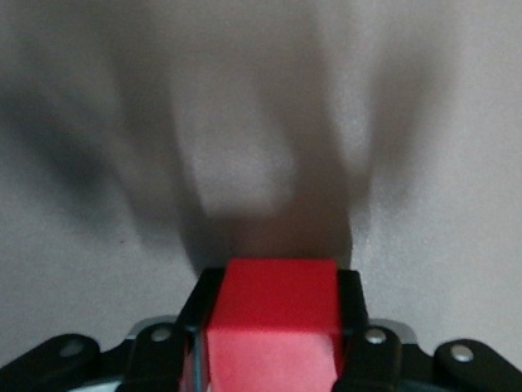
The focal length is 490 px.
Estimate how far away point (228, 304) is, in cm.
13.0
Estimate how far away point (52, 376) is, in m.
0.101
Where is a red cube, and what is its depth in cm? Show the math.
Location: (275, 337)
Opposite edges: (204, 345), (338, 345)
Span in pixels = 338 - 204 = 134 px
Physical span ≈ 3.3 cm
Distance = focal length * physical span / span in pixels = 490 * 3.3 / 134 = 12.1 cm
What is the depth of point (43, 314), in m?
0.156
